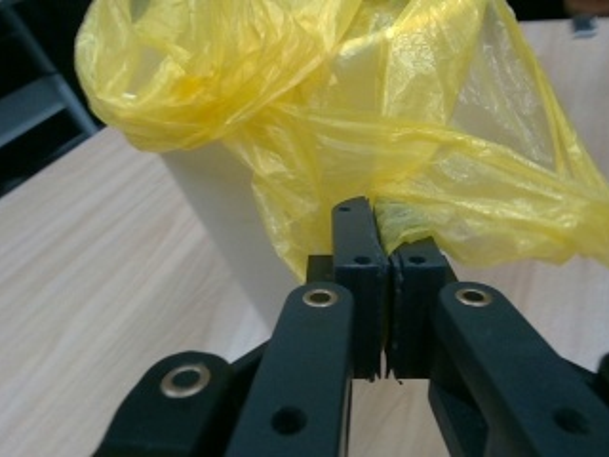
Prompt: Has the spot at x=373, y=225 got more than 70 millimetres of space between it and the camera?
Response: yes

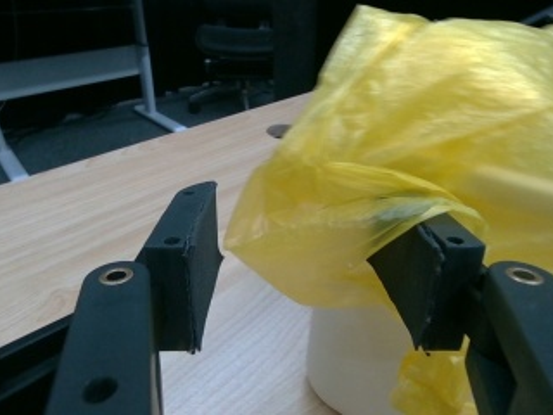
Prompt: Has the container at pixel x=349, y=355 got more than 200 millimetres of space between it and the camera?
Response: no

